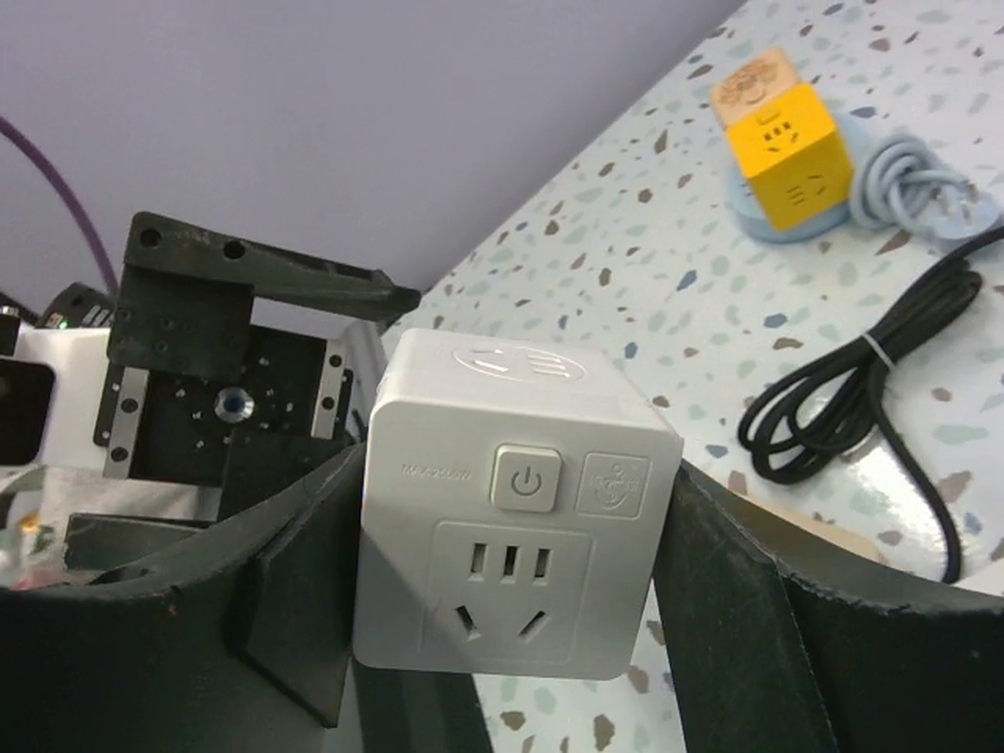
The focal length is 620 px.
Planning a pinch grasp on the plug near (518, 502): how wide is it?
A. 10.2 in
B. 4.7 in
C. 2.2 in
C
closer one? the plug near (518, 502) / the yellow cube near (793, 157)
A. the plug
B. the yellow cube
A
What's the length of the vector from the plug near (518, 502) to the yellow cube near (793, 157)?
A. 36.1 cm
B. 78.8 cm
A
